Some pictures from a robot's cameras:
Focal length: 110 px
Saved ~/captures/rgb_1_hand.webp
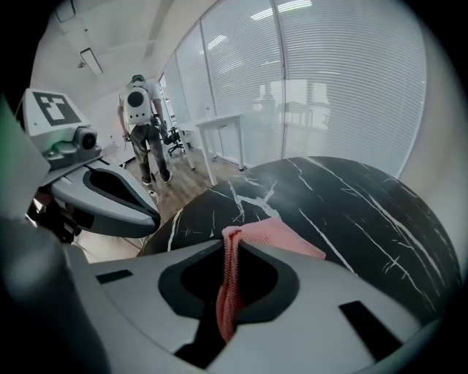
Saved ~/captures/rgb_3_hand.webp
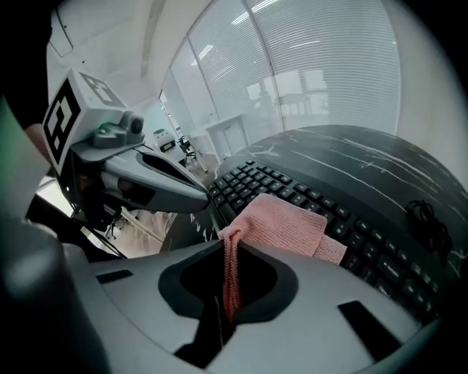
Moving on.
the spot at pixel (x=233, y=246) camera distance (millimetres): 95
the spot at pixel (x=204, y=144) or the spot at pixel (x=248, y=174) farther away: spot at pixel (x=204, y=144)
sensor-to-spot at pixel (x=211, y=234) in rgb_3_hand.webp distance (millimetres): 149
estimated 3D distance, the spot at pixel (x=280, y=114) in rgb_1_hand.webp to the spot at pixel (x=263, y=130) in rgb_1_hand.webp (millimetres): 255
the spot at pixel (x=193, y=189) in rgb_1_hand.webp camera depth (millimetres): 1404
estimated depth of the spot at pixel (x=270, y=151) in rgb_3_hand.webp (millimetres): 292
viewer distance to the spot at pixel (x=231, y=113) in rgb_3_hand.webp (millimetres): 1448
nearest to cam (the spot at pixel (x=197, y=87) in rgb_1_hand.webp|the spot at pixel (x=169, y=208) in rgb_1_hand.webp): spot at pixel (x=169, y=208) in rgb_1_hand.webp
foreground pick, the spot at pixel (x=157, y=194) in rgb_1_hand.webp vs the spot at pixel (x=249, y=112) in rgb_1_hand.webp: spot at pixel (x=249, y=112) in rgb_1_hand.webp
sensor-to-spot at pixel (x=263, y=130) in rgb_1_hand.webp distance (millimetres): 1102
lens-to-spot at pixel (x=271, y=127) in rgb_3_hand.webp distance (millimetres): 1172
